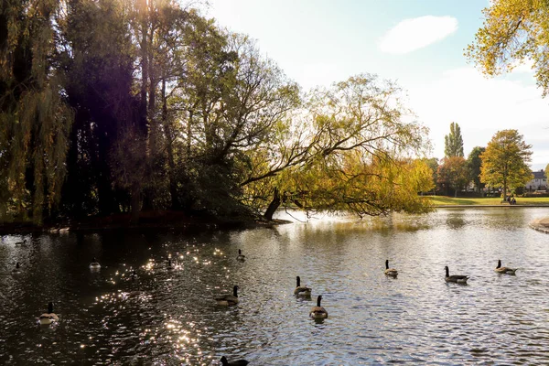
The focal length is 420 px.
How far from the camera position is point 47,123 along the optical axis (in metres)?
23.6

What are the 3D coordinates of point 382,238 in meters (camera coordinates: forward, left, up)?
(33.91, -8.68, -4.43)

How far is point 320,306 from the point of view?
14.1 metres

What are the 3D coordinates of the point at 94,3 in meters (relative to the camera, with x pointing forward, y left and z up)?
(34.88, 14.81, 14.81)

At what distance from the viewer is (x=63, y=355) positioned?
11.0m

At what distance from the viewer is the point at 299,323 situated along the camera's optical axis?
13328 millimetres

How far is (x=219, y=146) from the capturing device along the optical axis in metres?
45.6

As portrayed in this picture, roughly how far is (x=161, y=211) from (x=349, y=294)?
101ft

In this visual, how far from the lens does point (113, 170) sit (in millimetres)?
39531

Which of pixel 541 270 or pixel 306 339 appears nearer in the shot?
pixel 306 339

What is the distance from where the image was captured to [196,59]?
4466 cm

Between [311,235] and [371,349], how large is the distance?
2606 cm

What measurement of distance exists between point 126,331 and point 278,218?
44.8 m

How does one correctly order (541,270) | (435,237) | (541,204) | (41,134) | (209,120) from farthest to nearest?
(541,204) > (209,120) > (435,237) > (41,134) > (541,270)

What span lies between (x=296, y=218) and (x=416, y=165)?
18612 mm

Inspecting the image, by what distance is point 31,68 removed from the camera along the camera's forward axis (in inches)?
964

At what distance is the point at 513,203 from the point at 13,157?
79.9 m

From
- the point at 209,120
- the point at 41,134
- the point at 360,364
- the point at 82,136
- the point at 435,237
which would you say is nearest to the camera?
the point at 360,364

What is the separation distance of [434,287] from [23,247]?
2687 centimetres

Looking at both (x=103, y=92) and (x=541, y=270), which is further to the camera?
(x=103, y=92)

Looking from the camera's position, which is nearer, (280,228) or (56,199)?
(56,199)

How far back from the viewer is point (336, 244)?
30.5 meters

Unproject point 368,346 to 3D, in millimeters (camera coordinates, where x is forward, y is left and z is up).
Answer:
(11336, -2512, -4374)
